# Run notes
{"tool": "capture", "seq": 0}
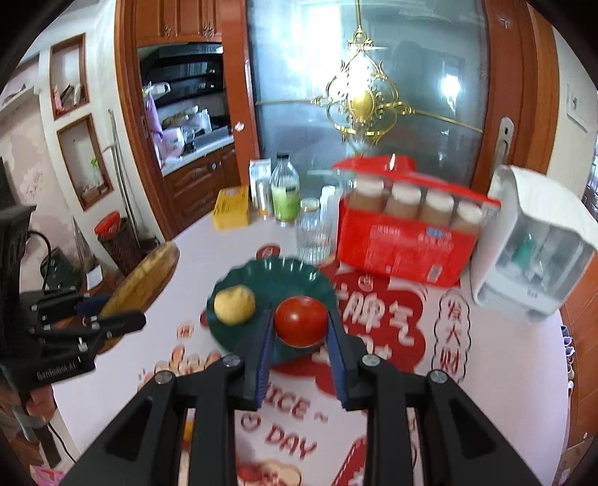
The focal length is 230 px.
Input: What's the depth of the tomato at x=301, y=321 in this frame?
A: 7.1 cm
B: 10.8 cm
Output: B: 10.8 cm
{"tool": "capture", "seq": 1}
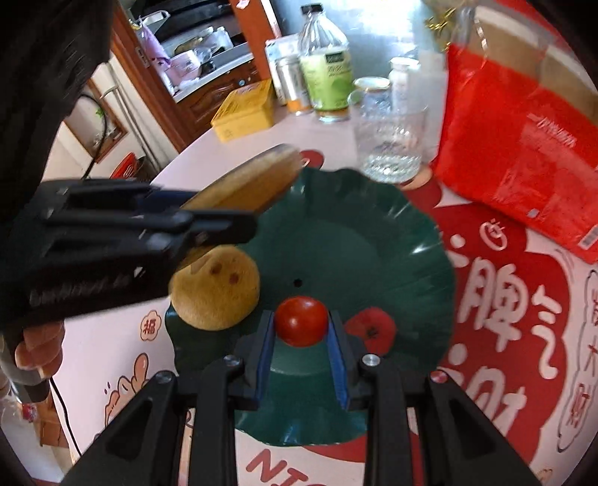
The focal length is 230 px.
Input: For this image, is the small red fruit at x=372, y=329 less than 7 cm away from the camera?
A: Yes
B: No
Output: B: No
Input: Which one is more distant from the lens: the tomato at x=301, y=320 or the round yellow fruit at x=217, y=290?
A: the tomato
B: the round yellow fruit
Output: B: the round yellow fruit
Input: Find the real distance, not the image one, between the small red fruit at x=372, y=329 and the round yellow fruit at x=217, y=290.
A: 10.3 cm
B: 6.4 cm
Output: A: 10.3 cm
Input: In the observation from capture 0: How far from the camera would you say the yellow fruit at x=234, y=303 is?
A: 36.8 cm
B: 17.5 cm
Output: A: 36.8 cm
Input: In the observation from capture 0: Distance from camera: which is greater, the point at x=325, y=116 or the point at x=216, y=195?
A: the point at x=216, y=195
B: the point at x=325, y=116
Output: A: the point at x=216, y=195
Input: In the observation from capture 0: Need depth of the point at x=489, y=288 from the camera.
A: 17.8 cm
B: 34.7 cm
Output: B: 34.7 cm
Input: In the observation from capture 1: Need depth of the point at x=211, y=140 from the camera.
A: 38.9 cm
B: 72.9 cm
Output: A: 38.9 cm
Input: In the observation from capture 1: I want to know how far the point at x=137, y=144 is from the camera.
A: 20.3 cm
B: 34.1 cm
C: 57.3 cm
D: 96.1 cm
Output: D: 96.1 cm
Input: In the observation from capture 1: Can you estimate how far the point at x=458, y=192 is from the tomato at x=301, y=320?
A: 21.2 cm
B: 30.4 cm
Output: A: 21.2 cm
